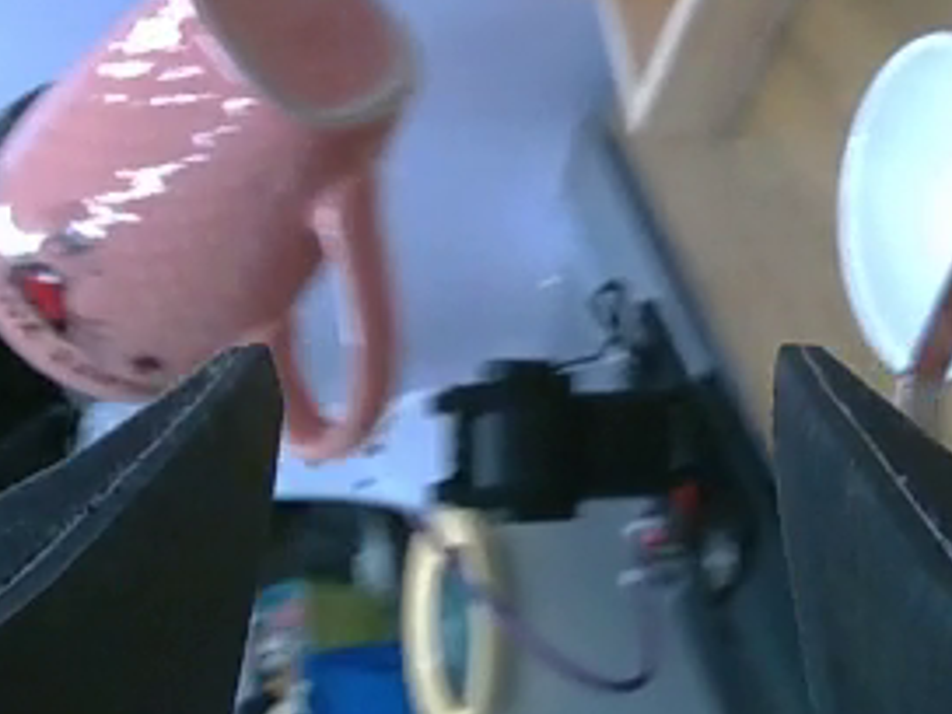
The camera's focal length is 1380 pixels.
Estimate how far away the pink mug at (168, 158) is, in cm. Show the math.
Real size ≈ 7.5 cm
Endpoints: (22, 117), (376, 216)
Size in the image = sqrt((376 - 22)^2 + (216 - 117)^2) = 368 px
Depth = focal length * real size / size in the image = 1380 * 7.5 / 368 = 28.1 cm
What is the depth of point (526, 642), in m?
1.099
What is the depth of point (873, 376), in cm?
61.0
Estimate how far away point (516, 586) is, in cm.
113.8
